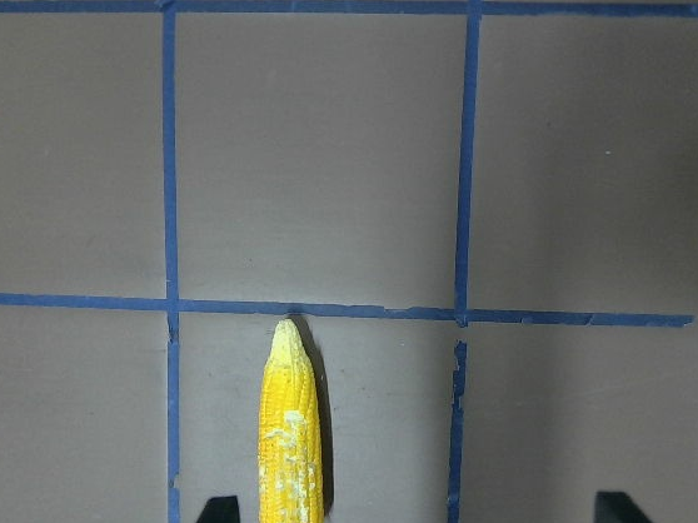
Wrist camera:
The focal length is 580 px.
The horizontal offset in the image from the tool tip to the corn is 73 millimeters left.
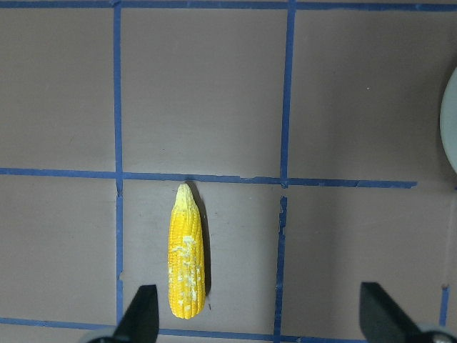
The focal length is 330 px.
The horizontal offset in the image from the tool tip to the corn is 73 millimeters left.
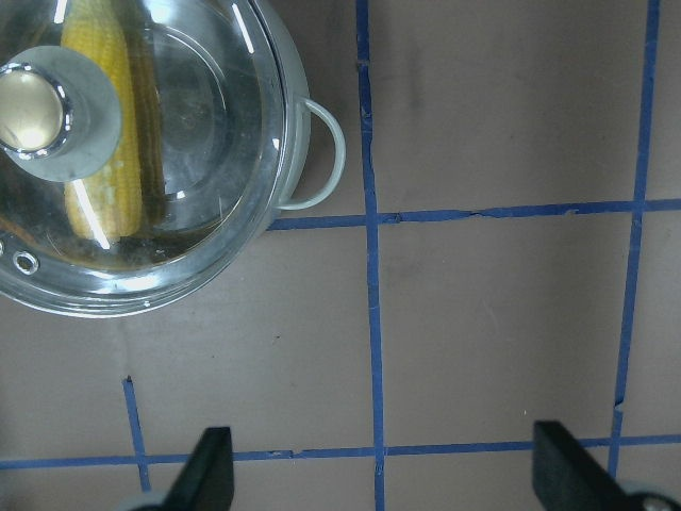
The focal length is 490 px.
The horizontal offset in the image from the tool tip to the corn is 181 millimeters left.
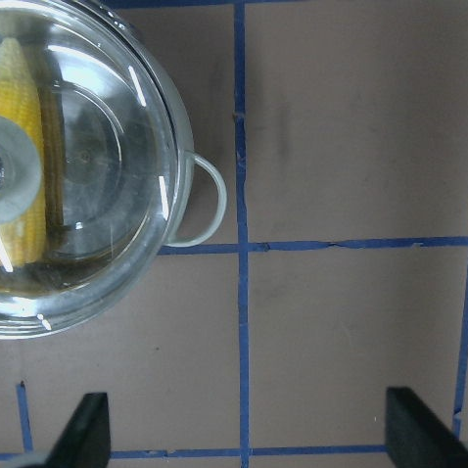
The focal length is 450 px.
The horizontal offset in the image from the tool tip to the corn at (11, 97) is 169 millimeters left.
